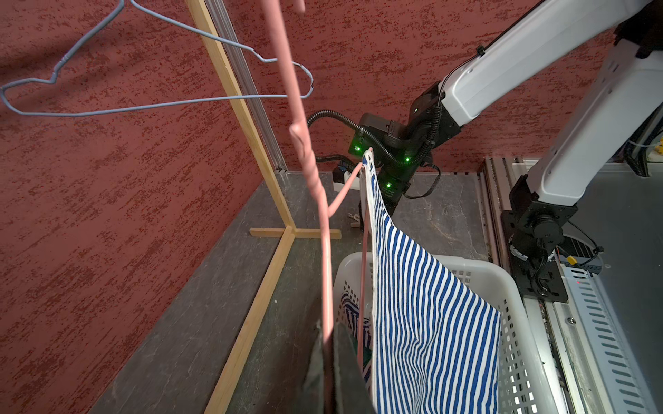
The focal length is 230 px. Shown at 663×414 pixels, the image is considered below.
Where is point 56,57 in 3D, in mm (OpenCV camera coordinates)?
(-455, -232, 387)

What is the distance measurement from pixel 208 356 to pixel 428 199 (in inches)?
24.24

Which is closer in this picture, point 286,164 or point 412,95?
point 412,95

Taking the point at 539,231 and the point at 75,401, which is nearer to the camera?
the point at 539,231

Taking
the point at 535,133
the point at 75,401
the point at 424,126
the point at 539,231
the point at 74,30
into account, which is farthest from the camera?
the point at 535,133

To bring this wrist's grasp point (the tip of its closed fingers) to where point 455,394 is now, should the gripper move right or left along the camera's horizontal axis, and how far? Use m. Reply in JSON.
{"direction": "right", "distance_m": 0.125}

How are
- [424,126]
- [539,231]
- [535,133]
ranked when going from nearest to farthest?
1. [424,126]
2. [539,231]
3. [535,133]

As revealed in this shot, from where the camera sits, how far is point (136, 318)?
528 millimetres

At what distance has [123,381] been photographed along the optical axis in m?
0.47

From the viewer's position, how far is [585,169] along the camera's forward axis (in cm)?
31.8

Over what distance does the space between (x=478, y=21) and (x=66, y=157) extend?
0.85m

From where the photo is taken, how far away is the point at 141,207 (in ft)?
1.70

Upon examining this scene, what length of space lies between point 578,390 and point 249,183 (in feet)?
2.85

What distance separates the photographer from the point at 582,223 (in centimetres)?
48.5

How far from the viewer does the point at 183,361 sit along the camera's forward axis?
47.1 cm

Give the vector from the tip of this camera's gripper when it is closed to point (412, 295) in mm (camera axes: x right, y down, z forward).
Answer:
(73, 24, 111)

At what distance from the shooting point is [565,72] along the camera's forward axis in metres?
0.51

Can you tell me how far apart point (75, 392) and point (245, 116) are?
587 mm

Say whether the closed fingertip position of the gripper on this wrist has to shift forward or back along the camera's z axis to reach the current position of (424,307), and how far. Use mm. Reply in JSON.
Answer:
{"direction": "forward", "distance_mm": 121}

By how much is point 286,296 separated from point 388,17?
2.154ft

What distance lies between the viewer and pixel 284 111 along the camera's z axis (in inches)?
32.29

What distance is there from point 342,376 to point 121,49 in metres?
0.67

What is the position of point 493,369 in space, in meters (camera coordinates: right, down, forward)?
(0.171, 0.160, 0.242)

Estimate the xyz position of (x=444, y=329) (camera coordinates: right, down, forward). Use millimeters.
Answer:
(116, 117, 234)

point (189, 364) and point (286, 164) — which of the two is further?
point (286, 164)

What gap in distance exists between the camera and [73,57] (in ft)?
1.33

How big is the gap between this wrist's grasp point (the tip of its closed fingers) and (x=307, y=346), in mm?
398
